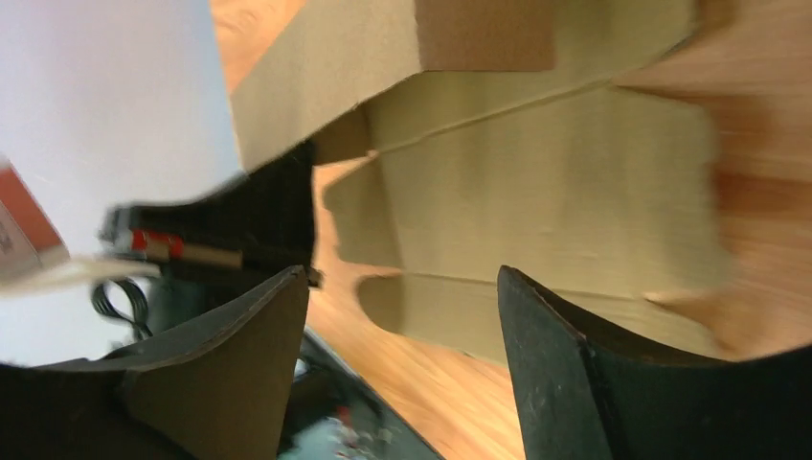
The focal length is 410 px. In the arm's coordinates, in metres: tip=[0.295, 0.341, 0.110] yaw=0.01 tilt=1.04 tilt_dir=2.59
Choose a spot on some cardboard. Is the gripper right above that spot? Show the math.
Cardboard: pixel (536, 172)
Going straight down, the gripper lands at: (552, 219)
Error right in the image ~ -0.012 m
Error up in the image ~ 0.021 m
Image right, in the arm's axes = (cos(yaw), sin(yaw)) = (cos(0.01), sin(0.01)) = (1.000, 0.010)
Image up, in the arm's axes = (-sin(yaw), cos(yaw)) = (-0.010, 1.000)
Move = error right * image right + error up * image up = -0.012 * (1.000, 0.010) + 0.021 * (-0.010, 1.000) = (-0.012, 0.021) m
New position = tip + move = (0.295, 0.341) + (-0.012, 0.021) = (0.283, 0.362) m
Distance to move = sqrt((-0.012)**2 + 0.021**2) = 0.024 m
Lined up (within 0.02 m)? 0.024 >= 0.02, so no
